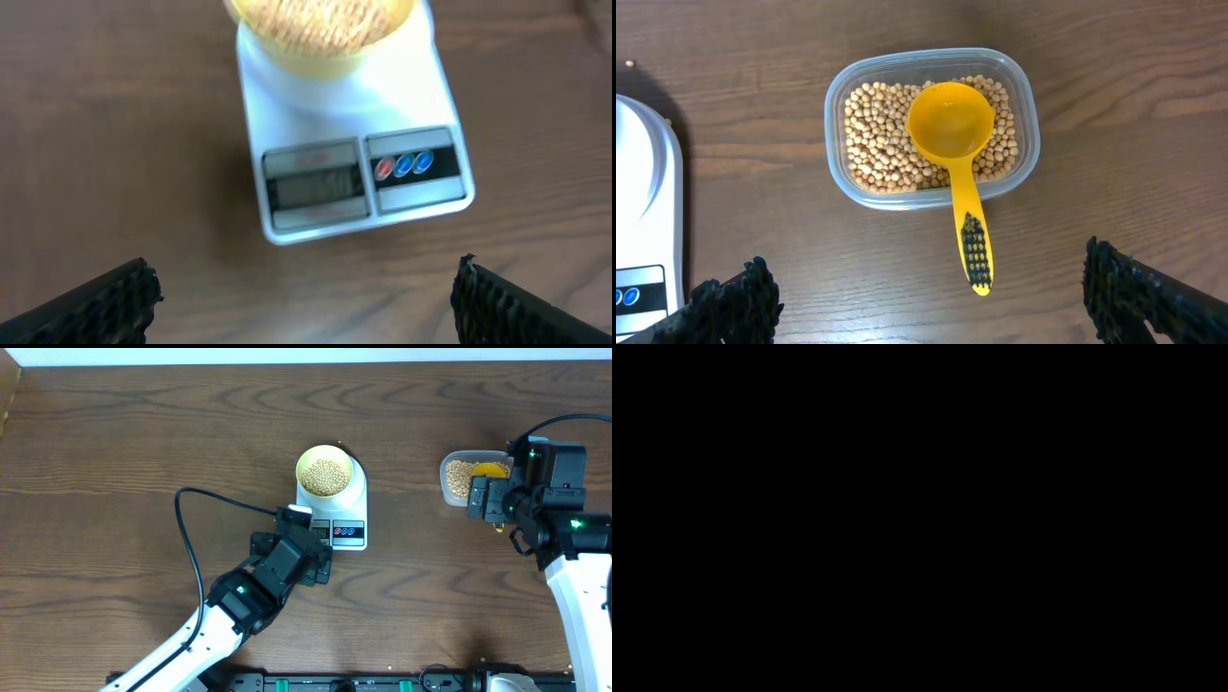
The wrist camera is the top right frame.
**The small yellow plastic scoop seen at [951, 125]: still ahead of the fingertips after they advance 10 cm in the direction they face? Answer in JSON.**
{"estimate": true}

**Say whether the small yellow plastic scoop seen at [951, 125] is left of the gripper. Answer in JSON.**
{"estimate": false}

